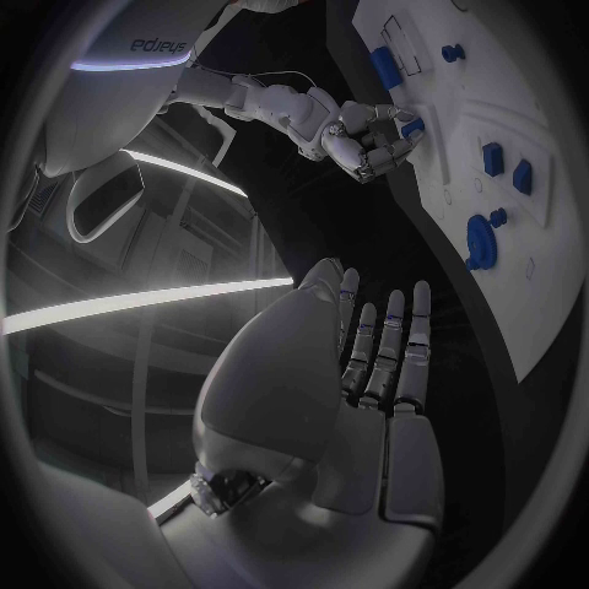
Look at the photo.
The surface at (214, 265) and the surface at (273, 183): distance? About 1.37 m, straight-line.
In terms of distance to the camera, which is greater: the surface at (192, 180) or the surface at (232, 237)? Looks like the surface at (232, 237).
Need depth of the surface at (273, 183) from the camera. It's roughly 1.31 m from the lens.
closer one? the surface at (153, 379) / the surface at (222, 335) The surface at (153, 379) is nearer.
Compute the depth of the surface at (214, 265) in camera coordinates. Approximately 2.16 m.
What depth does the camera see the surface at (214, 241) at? It's roughly 2.23 m from the lens.
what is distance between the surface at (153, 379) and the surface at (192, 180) ~2.20 m
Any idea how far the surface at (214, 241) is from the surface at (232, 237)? It comes to 0.36 m.
